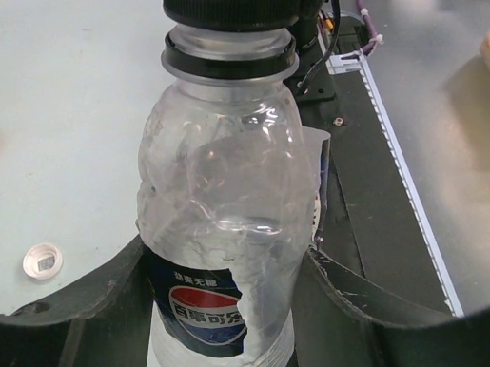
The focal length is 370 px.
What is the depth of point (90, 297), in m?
0.08
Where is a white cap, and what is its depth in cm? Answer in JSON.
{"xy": [43, 261], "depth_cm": 32.7}
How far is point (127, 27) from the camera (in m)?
0.48
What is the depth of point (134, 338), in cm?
10.5
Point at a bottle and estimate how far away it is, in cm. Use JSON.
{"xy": [229, 186], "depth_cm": 9.1}
